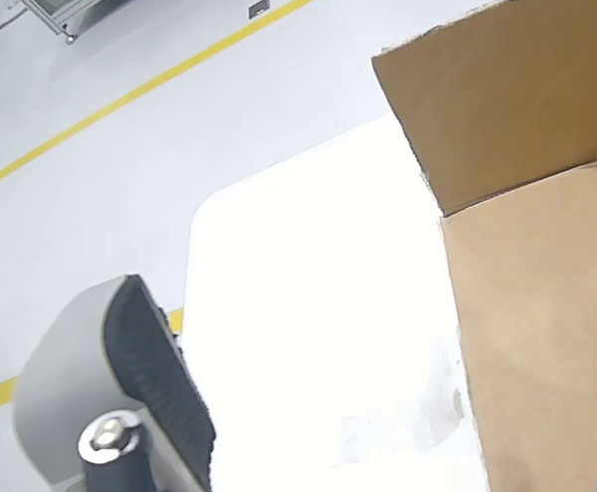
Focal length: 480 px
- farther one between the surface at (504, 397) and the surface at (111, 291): the surface at (504, 397)
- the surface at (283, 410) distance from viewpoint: 49.8 cm
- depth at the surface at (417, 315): 47.1 cm
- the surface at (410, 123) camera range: 28.0 cm
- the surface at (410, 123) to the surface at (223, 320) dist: 40.3 cm
